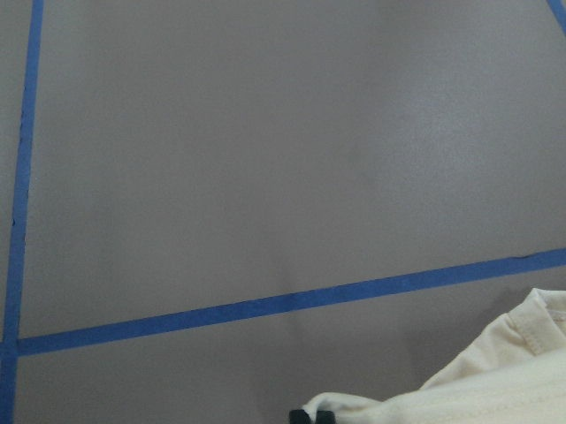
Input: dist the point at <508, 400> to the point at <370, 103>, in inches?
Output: 7.6 in
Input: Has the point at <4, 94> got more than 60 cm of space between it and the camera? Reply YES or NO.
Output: NO
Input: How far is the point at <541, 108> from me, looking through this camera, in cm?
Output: 27.4 cm
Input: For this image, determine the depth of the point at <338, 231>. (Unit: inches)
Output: 10.0 in
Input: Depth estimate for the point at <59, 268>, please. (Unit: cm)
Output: 25.6 cm
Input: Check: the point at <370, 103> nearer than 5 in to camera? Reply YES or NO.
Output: NO
